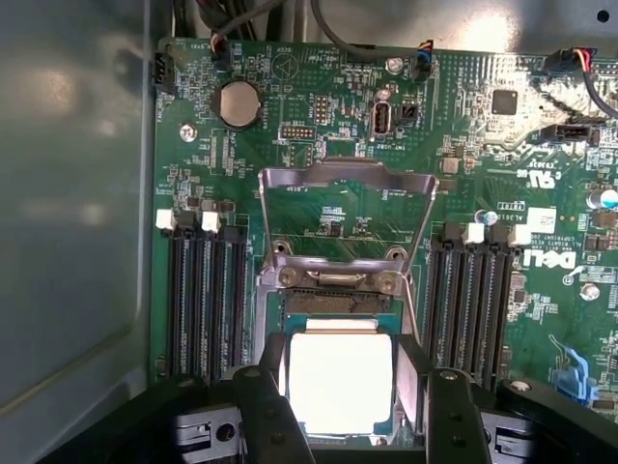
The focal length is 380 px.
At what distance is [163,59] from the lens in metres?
0.17

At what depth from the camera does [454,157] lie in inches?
6.90

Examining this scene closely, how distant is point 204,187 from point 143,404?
111mm

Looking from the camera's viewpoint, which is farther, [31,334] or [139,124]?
[139,124]

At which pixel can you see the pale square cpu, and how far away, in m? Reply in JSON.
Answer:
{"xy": [340, 382], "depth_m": 0.138}

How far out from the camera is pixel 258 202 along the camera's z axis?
0.18 m

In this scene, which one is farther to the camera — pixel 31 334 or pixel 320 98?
pixel 320 98

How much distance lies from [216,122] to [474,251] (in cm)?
13.2

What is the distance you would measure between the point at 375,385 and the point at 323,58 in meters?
0.14

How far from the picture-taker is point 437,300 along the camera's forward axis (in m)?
0.18

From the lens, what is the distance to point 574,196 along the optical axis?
0.17 m

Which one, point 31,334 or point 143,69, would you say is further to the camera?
point 143,69

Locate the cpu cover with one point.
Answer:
(344,179)

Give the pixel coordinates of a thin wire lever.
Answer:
(410, 305)

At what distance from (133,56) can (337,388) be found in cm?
15.9

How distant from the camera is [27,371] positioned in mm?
112

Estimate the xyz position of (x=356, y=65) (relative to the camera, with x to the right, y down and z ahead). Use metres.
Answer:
(0.022, -0.078, 0.173)

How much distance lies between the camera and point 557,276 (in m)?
0.18

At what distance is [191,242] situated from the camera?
0.18m

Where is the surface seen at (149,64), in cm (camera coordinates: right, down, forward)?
(-7.2, -7.8, 17.1)
